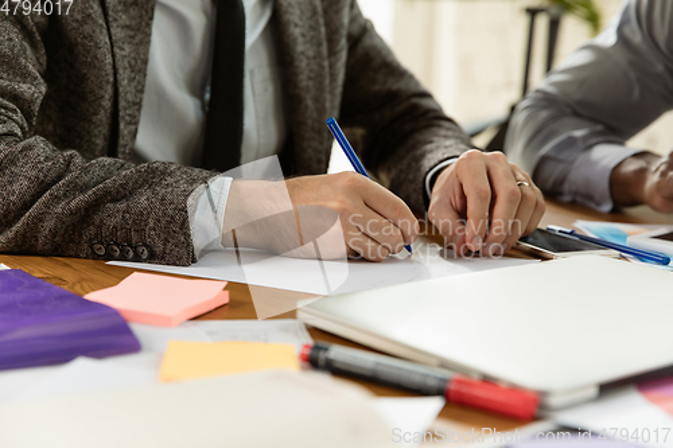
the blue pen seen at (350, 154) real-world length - 12.9 centimeters
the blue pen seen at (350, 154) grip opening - 0.8 centimeters
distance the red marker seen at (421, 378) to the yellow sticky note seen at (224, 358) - 11.1 centimeters
